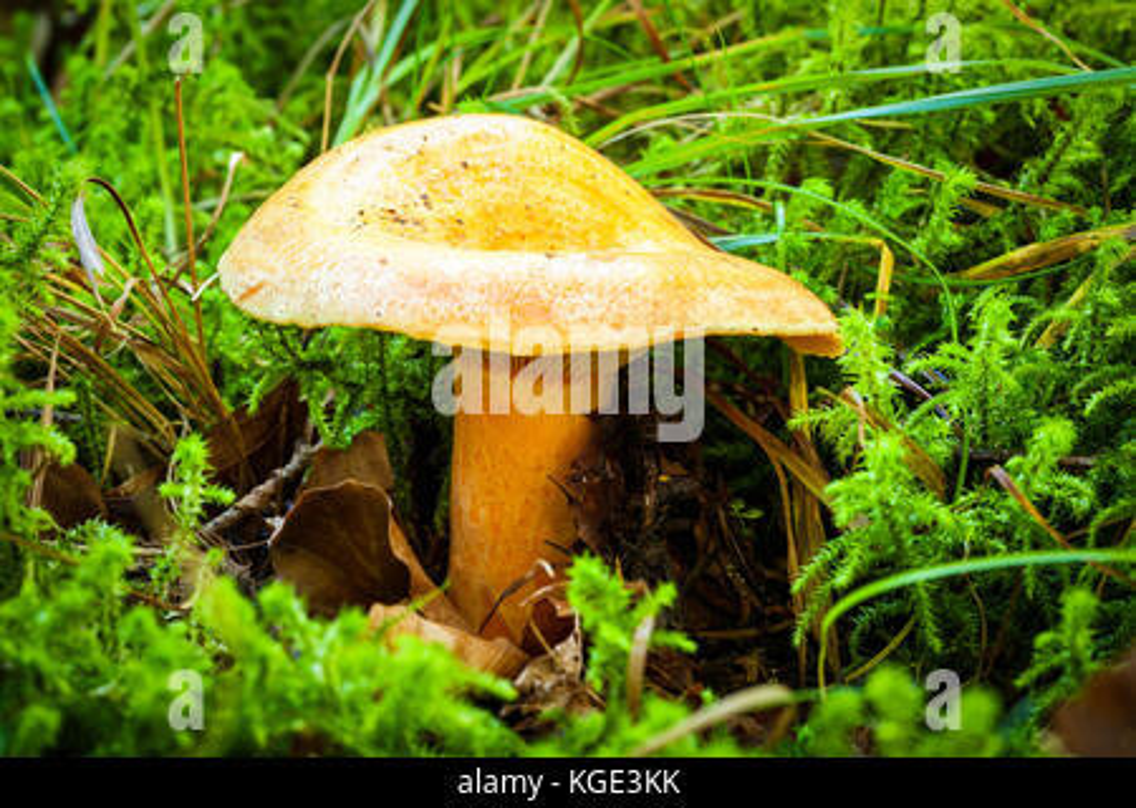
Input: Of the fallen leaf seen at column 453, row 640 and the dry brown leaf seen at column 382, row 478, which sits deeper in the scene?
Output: That would be the dry brown leaf.
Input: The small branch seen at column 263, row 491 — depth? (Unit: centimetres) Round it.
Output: About 19 cm.
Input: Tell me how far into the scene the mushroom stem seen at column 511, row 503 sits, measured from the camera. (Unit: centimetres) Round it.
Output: Approximately 17 cm.
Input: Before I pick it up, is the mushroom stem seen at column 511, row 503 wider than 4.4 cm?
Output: no
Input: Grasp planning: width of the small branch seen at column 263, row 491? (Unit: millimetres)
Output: 3 mm
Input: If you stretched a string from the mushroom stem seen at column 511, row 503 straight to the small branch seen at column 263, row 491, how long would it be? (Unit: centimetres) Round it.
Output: About 4 cm apart.
